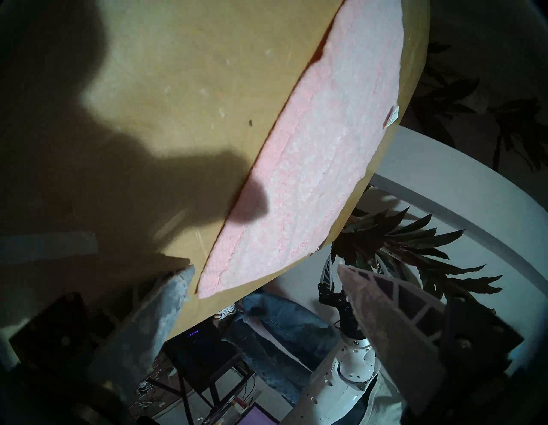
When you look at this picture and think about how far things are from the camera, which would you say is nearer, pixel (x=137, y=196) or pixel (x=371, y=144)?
pixel (x=137, y=196)

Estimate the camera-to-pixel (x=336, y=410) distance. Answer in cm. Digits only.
36

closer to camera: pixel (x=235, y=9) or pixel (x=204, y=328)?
pixel (x=235, y=9)

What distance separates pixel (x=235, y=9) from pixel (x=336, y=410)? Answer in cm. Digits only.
60

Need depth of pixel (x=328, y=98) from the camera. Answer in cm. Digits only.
14

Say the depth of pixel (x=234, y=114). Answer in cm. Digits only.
10

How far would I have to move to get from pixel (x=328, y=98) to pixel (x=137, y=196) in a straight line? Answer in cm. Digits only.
14

